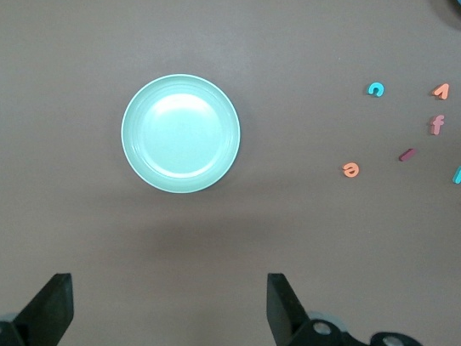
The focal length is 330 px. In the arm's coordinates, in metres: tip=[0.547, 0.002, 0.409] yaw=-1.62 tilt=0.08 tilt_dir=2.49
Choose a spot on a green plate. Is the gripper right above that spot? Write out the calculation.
Green plate: at (180, 130)
Where the gripper would land: (196, 155)
Error right in the image ≈ -0.025 m
Error up in the image ≈ 0.043 m
Image right, in the arm's axes = (cos(yaw), sin(yaw)) = (cos(-1.62), sin(-1.62)) = (-0.049, -0.999)
Image up, in the arm's axes = (-sin(yaw), cos(yaw)) = (0.999, -0.049)
Move = error right · image right + error up · image up = -0.025 · (-0.049, -0.999) + 0.043 · (0.999, -0.049) = (0.044, 0.023) m
Target = tip + move = (0.547, 0.002) + (0.044, 0.023) = (0.591, 0.025) m
Length of the move = √(0.044² + 0.023²) = 0.050 m
Lined up (within 0.02 m)? 0.050 ≥ 0.02, so no
